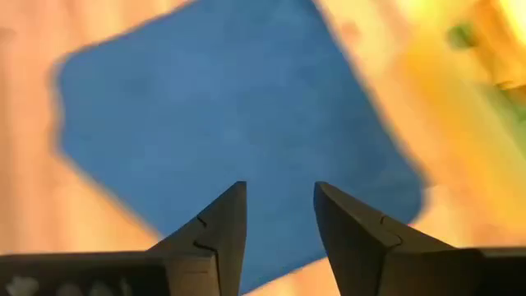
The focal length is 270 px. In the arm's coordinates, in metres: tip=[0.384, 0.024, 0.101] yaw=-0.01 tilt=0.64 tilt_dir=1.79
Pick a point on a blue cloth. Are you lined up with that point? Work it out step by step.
Blue cloth: pixel (216, 99)
Going straight down, the gripper lands at: (298, 206)
Offset right in the picture ≈ -0.072 m
Offset up in the picture ≈ 0.097 m
Picture right, in the arm's axes = (cos(yaw), sin(yaw)) = (cos(-0.01), sin(-0.01)) = (1.000, -0.010)
Picture up, in the arm's axes = (-sin(yaw), cos(yaw)) = (0.010, 1.000)
Move = offset right × picture right + offset up × picture up = -0.072 × (1.000, -0.010) + 0.097 × (0.010, 1.000) = (-0.071, 0.098) m
Goal = tip + move = (0.384, 0.024) + (-0.071, 0.098) = (0.313, 0.122) m
Distance to move = √((-0.071)² + 0.098²) = 0.121 m
Lined up (within 0.02 m)? 0.121 ≥ 0.02, so no
